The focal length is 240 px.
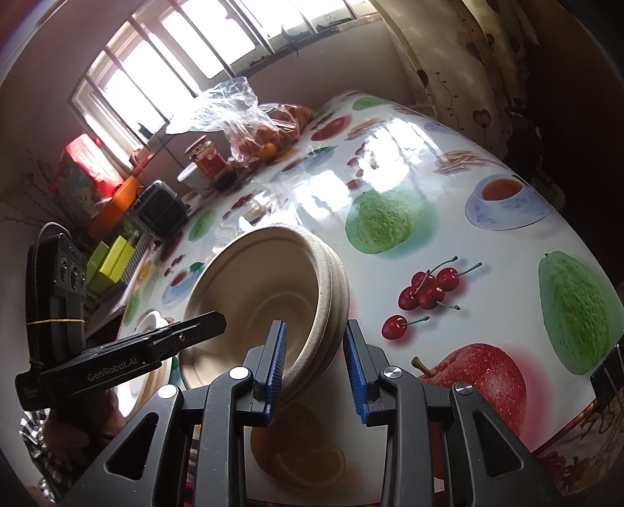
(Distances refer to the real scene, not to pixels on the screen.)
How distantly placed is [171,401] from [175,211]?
0.582 metres

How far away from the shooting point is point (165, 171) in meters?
0.740

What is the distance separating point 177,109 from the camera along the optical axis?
603 mm

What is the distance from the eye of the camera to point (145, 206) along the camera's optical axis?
46.5 cm

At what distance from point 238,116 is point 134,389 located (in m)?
0.589

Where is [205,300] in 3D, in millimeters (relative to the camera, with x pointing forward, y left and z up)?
(185, 88, -29)

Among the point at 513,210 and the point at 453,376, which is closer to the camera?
the point at 453,376

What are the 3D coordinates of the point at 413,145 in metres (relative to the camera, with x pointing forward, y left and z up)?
(0.259, -0.130, 0.152)

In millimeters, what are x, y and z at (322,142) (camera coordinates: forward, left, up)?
(410, -21, 232)

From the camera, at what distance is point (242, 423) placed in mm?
65

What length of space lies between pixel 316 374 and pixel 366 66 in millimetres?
785

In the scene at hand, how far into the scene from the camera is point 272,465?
0.434ft

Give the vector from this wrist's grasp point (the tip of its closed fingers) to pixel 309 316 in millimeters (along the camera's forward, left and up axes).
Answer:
(41, 3, 0)

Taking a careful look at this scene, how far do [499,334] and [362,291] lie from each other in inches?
4.40

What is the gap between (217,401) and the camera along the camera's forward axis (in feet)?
0.207

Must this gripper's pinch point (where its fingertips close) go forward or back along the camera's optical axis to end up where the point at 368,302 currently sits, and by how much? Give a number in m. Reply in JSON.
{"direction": "forward", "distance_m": 0.053}

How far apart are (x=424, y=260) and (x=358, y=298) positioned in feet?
0.202

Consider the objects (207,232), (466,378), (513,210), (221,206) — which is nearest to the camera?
(466,378)

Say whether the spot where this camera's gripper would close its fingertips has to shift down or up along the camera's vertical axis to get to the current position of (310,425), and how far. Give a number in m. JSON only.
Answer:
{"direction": "down", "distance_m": 0.076}

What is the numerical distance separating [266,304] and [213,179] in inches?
17.28

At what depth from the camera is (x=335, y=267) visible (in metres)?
0.126

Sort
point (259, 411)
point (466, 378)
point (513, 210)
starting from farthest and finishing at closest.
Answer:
point (513, 210) → point (466, 378) → point (259, 411)

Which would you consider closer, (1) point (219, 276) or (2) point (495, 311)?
(2) point (495, 311)

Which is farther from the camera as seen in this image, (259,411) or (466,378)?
(466,378)

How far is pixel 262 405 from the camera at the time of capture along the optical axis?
2.70 inches

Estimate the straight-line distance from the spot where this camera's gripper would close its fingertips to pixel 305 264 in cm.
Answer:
5.2

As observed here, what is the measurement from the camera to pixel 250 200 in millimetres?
404
